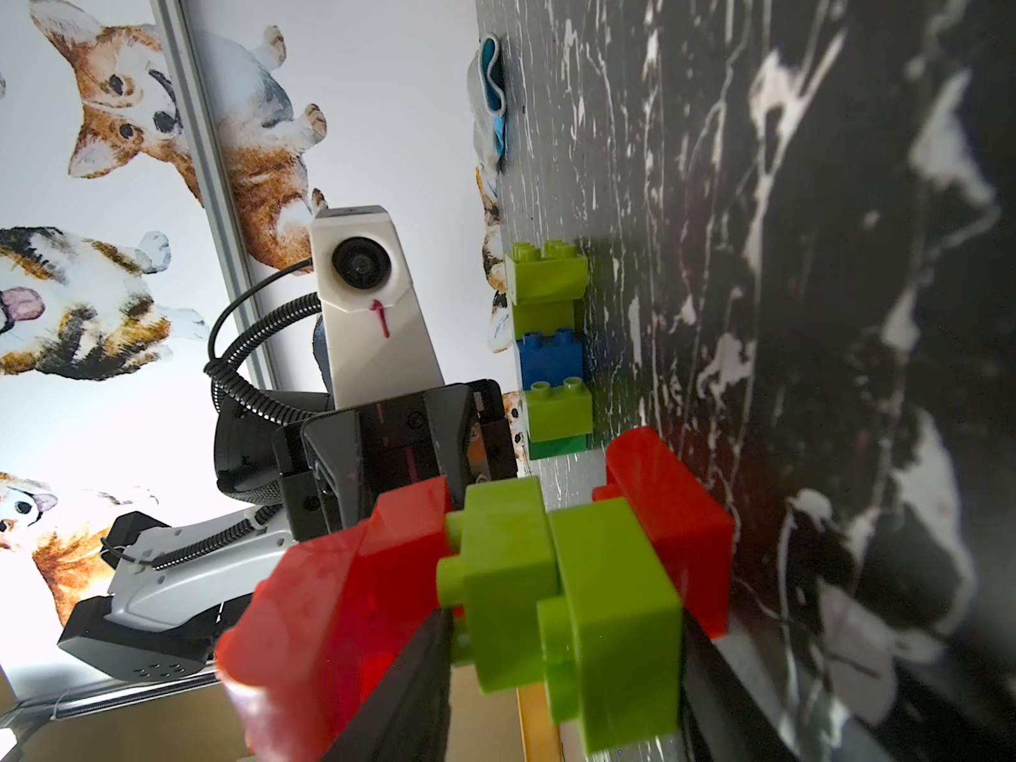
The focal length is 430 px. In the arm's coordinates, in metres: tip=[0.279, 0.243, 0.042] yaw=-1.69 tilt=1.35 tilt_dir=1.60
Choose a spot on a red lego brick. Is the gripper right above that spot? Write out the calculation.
Red lego brick: at (684, 522)
Spot straight below the gripper: (566, 630)
Offset right in the image ≈ -0.002 m
Offset up in the image ≈ 0.025 m
Image right, in the arm's axes = (cos(yaw), sin(yaw)) = (cos(-1.69), sin(-1.69)) = (-0.119, -0.993)
Image up, in the arm's axes = (-sin(yaw), cos(yaw)) = (0.993, -0.119)
Move = offset right × image right + offset up × image up = -0.002 × (-0.119, -0.993) + 0.025 × (0.993, -0.119) = (0.025, -0.001) m
Target = tip + move = (0.279, 0.243) + (0.025, -0.001) = (0.304, 0.242) m
Distance to move = √(0.025² + (-0.001)²) = 0.025 m
Lined up (within 0.02 m)? 0.025 ≥ 0.02, so no
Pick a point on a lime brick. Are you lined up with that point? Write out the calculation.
Lime brick: at (612, 625)
Spot straight below the gripper: (566, 630)
Offset right in the image ≈ 0.015 m
Offset up in the image ≈ 0.028 m
Image right, in the arm's axes = (cos(yaw), sin(yaw)) = (cos(-1.69), sin(-1.69)) = (-0.119, -0.993)
Image up, in the arm's axes = (-sin(yaw), cos(yaw)) = (0.993, -0.119)
Move = offset right × image right + offset up × image up = 0.015 × (-0.119, -0.993) + 0.028 × (0.993, -0.119) = (0.026, -0.018) m
Target = tip + move = (0.279, 0.243) + (0.026, -0.018) = (0.305, 0.225) m
Distance to move = √(0.026² + (-0.018)²) = 0.032 m
Lined up (within 0.02 m)? 0.032 ≥ 0.02, so no
